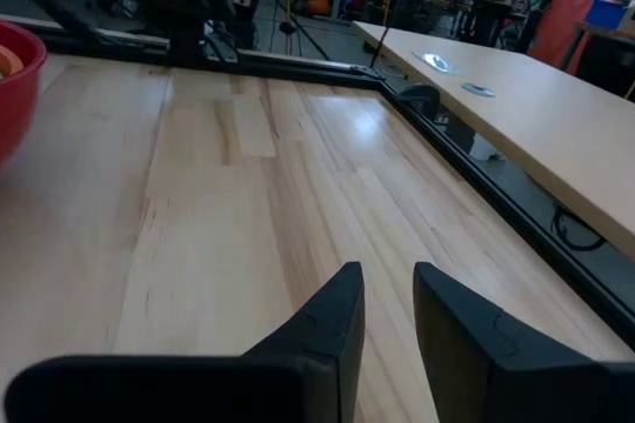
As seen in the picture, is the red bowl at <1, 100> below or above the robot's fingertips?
The red bowl at <1, 100> appears above the robot's fingertips in the picture.
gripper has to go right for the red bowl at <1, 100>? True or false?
false
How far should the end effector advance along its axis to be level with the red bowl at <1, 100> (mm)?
Roughly 160 mm ahead of the tips.
